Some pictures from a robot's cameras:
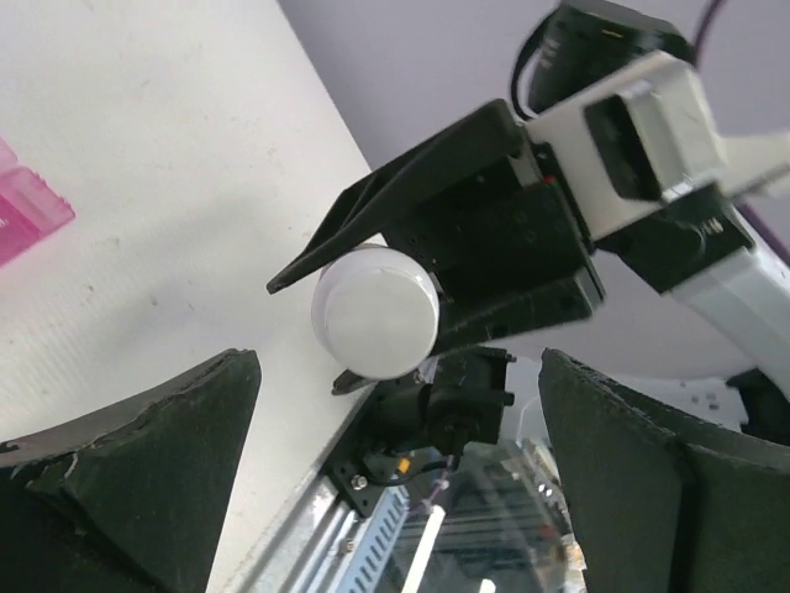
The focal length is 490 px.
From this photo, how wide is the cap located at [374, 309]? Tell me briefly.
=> Close to 1.7 in.
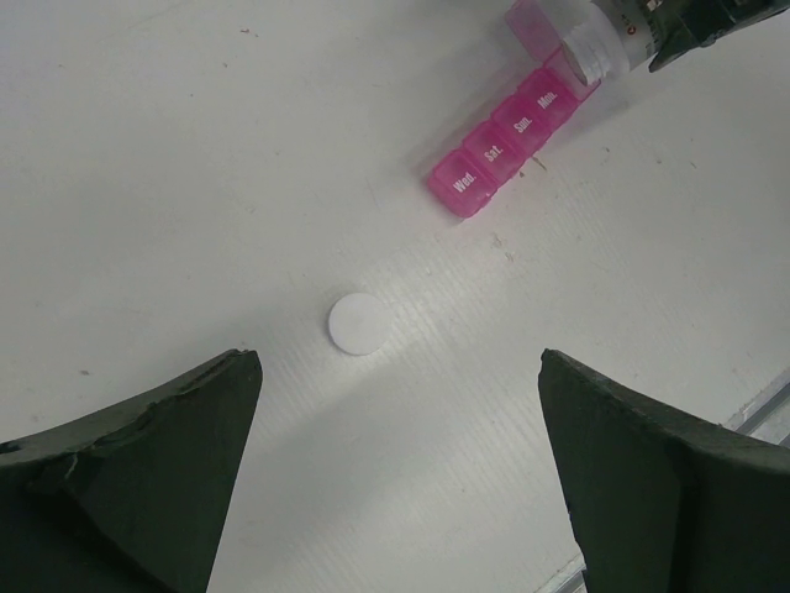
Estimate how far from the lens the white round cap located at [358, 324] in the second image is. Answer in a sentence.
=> That's 12.1 in.
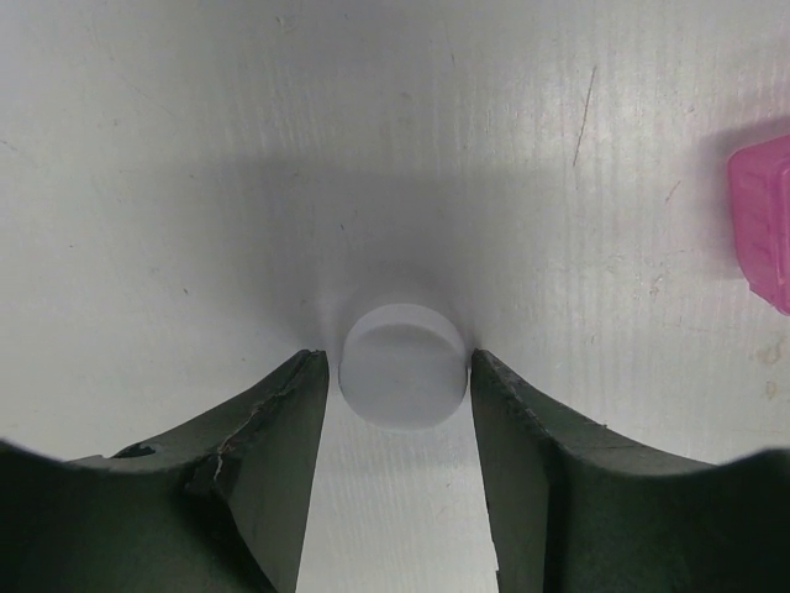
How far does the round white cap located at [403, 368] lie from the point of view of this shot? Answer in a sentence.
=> I'd say 5.5 in.
